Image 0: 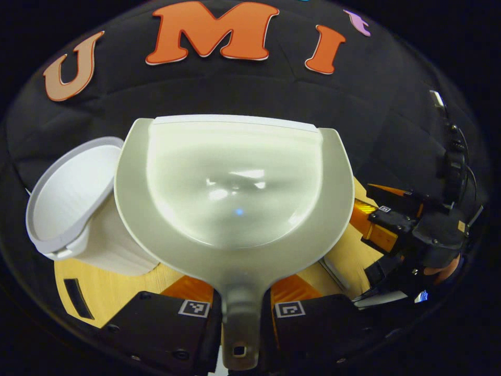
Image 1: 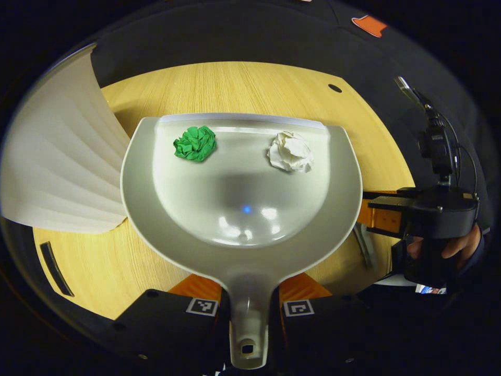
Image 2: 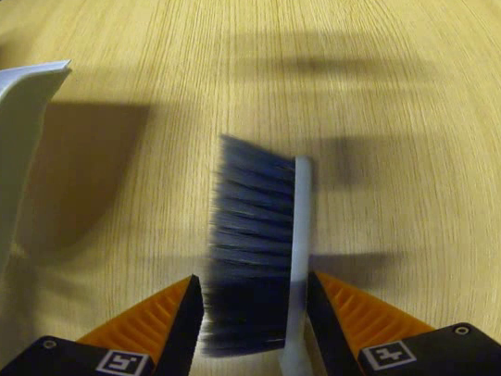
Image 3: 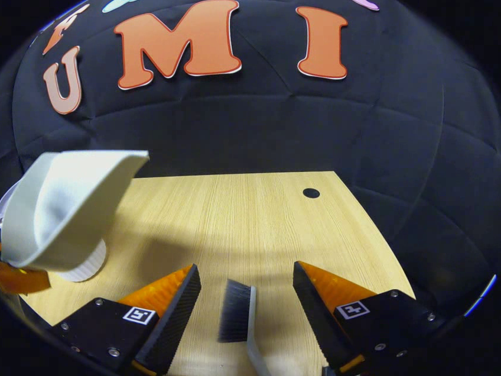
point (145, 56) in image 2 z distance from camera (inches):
8
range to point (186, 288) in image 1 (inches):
3
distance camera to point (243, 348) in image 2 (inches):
5
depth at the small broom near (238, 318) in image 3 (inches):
8
